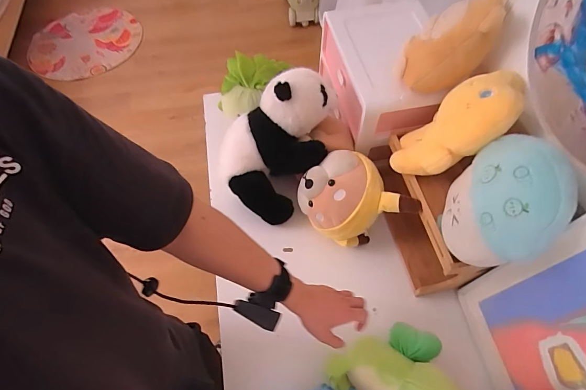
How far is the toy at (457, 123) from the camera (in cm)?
62.2
